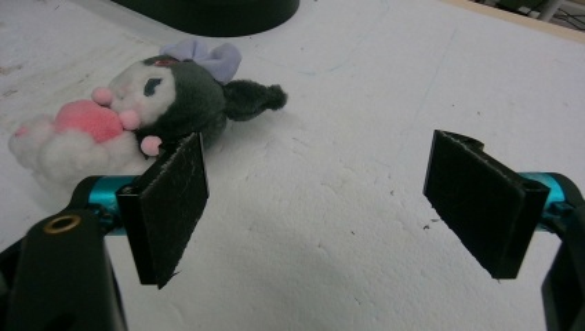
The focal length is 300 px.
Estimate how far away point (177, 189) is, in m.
0.086
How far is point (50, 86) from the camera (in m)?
0.222
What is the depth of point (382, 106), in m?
0.224
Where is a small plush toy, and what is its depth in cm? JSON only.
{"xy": [171, 98], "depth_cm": 14.8}
